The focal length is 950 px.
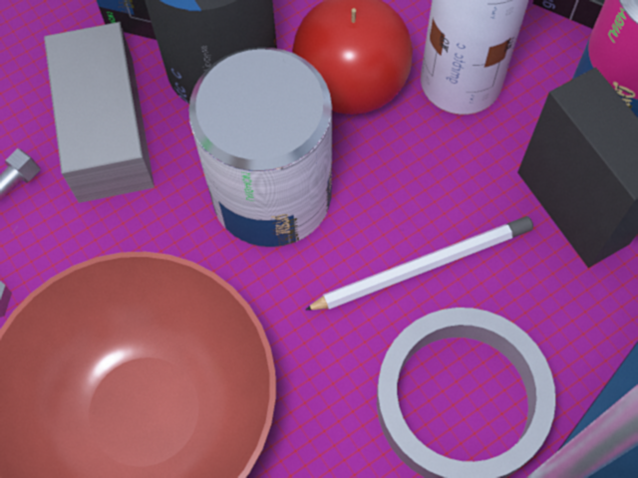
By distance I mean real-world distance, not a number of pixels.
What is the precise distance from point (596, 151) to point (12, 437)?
341mm

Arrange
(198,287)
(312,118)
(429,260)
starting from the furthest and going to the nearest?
(429,260)
(198,287)
(312,118)

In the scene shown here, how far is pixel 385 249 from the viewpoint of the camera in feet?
1.886

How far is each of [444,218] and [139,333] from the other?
0.643ft

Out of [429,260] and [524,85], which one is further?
[524,85]

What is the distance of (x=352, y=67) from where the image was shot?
55.5 centimetres

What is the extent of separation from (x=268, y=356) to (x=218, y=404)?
0.058 m

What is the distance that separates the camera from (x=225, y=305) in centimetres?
52.1

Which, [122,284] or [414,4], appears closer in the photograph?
[122,284]

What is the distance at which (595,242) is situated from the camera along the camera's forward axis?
542 mm

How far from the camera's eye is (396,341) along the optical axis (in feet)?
1.730

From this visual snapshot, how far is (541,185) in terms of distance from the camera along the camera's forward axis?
570mm

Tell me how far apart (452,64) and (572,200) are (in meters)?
0.107

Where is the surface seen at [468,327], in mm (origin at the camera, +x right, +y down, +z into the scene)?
(84, 50, 534)

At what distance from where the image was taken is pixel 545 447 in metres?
0.527

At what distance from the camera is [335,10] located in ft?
1.846

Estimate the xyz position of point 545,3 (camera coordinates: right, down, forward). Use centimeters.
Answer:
(15.2, -15.8, 63.6)
